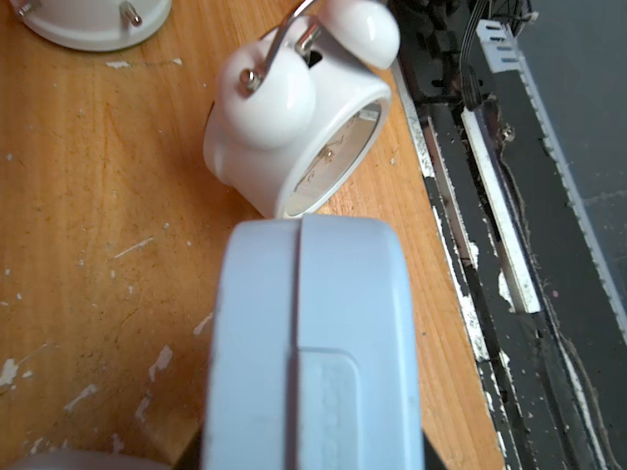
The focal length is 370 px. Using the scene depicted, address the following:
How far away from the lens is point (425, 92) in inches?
10.49

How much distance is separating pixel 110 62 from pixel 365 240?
20.8 cm

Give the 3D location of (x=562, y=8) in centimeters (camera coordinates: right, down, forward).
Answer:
(23.2, -19.8, 34.6)

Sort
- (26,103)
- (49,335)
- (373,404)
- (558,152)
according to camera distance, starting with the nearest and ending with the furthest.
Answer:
(373,404), (49,335), (26,103), (558,152)

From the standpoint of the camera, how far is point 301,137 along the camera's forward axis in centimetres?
13.7

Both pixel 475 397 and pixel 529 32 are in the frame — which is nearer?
pixel 475 397

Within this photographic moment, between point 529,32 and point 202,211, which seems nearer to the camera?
point 202,211

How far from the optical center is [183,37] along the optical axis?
9.11 inches

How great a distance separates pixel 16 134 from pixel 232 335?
0.19 metres

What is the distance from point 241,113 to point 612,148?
32.6cm

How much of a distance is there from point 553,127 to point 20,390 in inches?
14.76

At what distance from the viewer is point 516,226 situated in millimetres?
263

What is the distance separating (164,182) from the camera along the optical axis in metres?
0.20

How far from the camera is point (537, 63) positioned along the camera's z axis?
31.5 cm

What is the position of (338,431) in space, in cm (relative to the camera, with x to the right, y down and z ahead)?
(0.4, 3.3, 6.8)

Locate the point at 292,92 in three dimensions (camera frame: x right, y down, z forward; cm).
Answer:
(-0.7, -4.7, 12.9)

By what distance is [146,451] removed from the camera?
16.9 centimetres

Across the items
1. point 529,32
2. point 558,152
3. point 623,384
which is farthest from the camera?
point 529,32

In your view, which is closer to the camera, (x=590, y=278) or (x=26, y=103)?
(x=26, y=103)

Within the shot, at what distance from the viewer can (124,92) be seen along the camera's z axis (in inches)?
8.32

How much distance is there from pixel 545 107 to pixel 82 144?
0.33 m

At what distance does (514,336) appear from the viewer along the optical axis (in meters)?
0.24

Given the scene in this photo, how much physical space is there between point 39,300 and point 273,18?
8.40 inches
